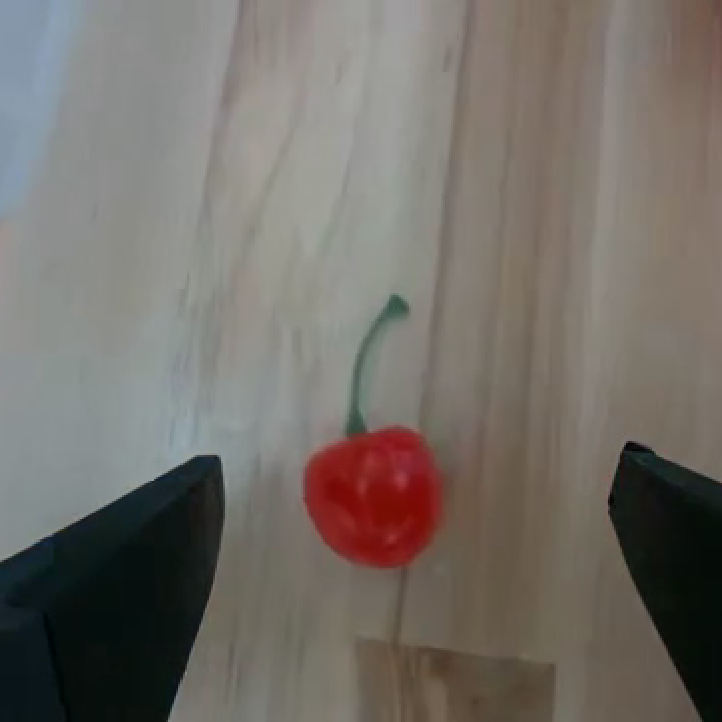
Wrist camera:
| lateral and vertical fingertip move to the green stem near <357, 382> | left: 0.01 m, up: 0.01 m |
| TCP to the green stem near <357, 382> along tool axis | 0.03 m |
